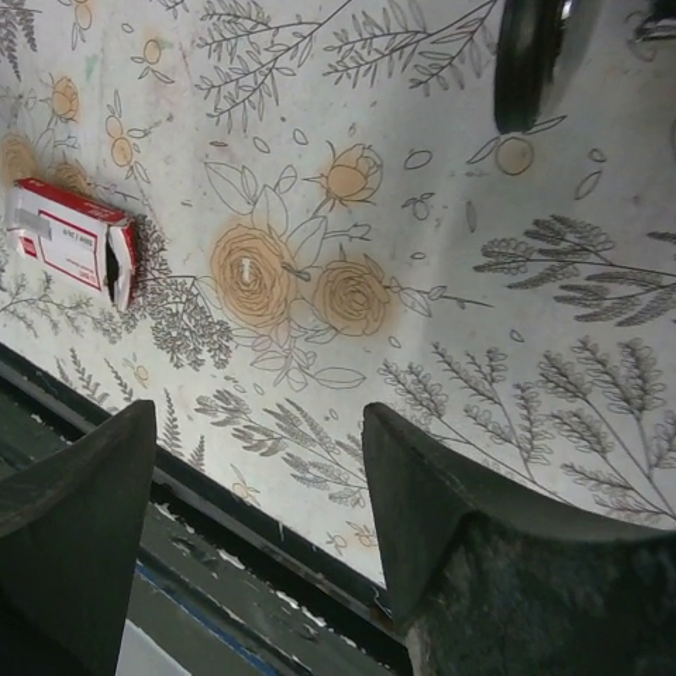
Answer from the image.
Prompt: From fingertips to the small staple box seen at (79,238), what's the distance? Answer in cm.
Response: 13.1 centimeters

